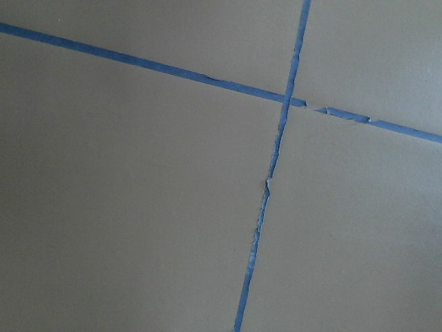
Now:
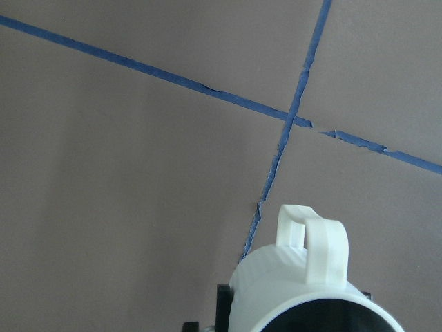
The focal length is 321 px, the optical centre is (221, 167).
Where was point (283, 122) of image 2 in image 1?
[281, 104]
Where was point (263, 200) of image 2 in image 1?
[270, 177]
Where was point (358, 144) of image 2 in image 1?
[346, 117]
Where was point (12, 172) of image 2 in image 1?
[26, 181]
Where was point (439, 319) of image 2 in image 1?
[422, 259]
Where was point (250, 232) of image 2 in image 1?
[261, 208]
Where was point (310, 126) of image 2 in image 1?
[305, 105]
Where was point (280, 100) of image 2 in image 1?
[276, 84]
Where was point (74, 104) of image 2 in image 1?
[81, 105]
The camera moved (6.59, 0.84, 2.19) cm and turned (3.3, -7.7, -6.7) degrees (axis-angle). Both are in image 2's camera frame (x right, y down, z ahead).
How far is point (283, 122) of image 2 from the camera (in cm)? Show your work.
Match in image 1: (281, 104)
Lens distortion: small
With the camera's turn undone = (281, 104) rotated by (-3.3, 7.7, 6.7) degrees = (332, 131)
Shift in x = 332 - 283 = 49 px
Pixels from centre = 332 - 221 = 111 px
Depth = (focal length * move right - pixels from centre * move ahead) / shift = (321 * 6.59 - 111 * 2.19) / 49 = (2115.39 - 243.09) / 49 = 1872.3 / 49 = 38.2 cm
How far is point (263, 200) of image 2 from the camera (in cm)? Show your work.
Match in image 1: (270, 177)
Lens distortion: small
With the camera's turn undone = (270, 177) rotated by (-3.3, 7.7, 6.7) degrees = (313, 205)
Shift in x = 313 - 263 = 50 px
Pixels from centre = 313 - 221 = 92 px
Depth = (focal length * move right - pixels from centre * move ahead) / shift = (321 * 6.59 - 92 * 2.19) / 50 = (2115.39 - 201.48) / 50 = 1913.91 / 50 = 38.3 cm
